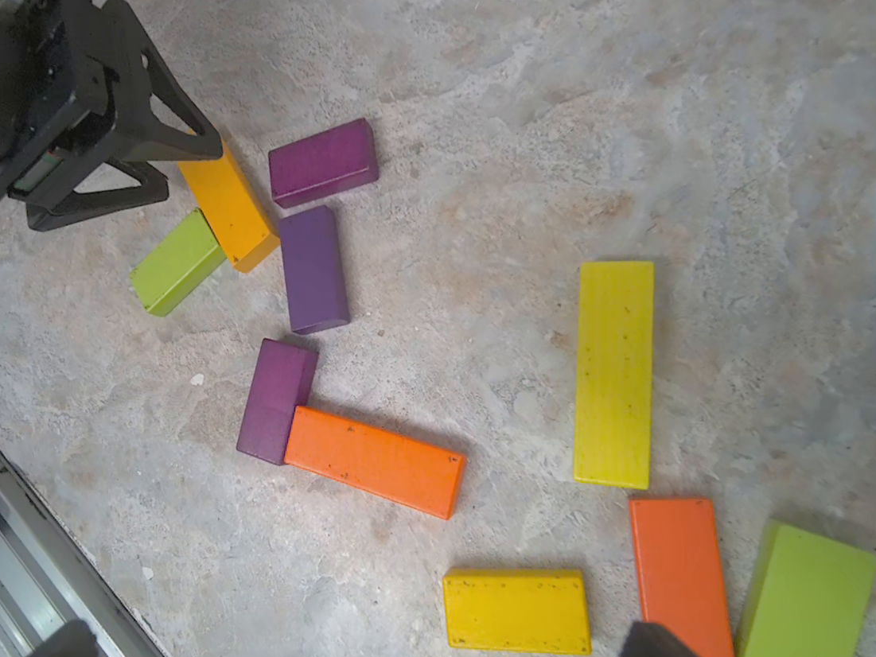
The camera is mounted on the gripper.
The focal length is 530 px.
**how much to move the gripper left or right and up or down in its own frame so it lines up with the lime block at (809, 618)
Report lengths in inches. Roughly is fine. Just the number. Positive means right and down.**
[7, 3]

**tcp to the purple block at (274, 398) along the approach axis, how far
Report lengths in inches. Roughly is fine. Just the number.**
7

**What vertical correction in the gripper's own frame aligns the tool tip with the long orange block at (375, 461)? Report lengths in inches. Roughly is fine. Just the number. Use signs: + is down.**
3

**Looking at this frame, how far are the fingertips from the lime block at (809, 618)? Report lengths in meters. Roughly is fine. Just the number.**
0.20

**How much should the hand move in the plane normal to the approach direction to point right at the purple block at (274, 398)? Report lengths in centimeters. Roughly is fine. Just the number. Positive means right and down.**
[-5, 7]

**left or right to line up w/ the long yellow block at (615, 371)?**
right

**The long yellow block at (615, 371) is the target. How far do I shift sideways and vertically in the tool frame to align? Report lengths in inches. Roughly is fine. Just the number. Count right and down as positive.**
[4, 1]

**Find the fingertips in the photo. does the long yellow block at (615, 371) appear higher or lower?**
higher

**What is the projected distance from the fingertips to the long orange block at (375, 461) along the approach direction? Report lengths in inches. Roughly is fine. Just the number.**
6

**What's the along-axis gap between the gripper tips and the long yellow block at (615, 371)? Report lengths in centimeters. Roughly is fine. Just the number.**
14

